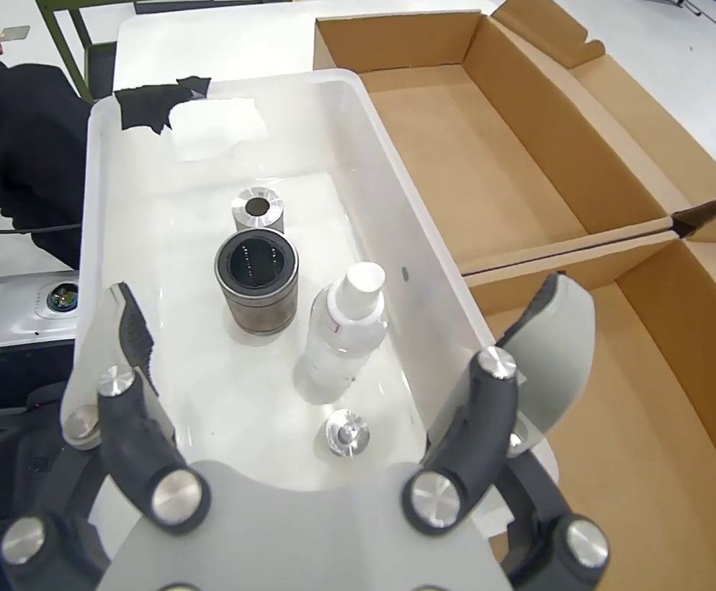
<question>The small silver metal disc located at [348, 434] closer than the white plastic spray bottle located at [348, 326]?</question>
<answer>no</answer>
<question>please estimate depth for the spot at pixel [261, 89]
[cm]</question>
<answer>22.5 cm</answer>
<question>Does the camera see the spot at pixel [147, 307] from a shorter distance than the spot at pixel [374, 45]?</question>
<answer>yes</answer>
